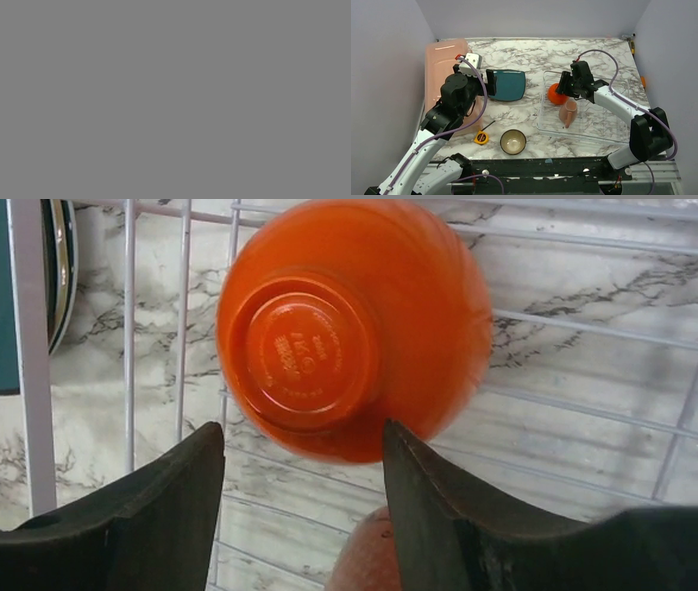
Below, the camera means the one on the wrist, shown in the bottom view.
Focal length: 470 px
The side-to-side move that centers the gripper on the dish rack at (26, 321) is 3 inches left.
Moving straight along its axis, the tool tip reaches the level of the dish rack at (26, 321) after 1 inch.
